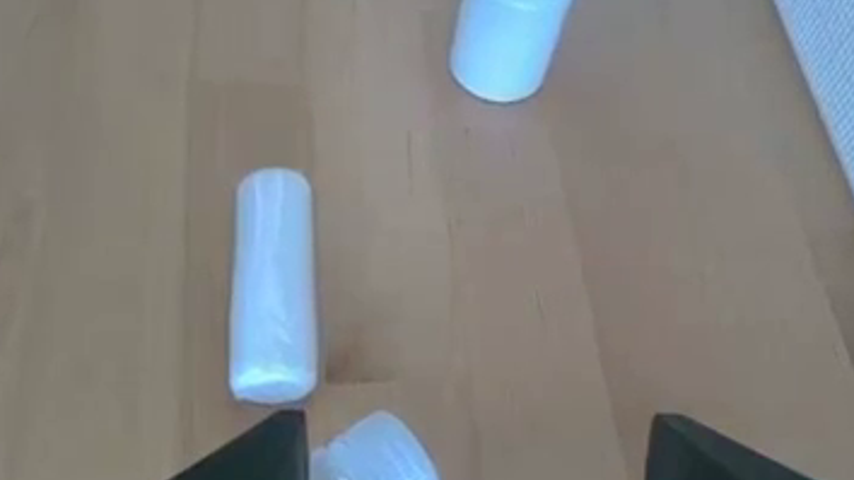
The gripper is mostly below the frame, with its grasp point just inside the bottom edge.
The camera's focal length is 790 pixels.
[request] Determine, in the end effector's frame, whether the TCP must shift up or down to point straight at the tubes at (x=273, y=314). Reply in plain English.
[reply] For pointing at the tubes at (x=273, y=314), the required vertical shift in the gripper's own frame is down.
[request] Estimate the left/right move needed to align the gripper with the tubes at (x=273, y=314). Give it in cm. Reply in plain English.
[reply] The TCP must translate sideways to align with the tubes, by 5.1 cm to the left.
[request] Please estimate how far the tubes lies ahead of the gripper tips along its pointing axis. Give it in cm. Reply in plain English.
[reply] Depth-wise, along the approach, the tubes lie in front of the fingers by 13.1 cm.
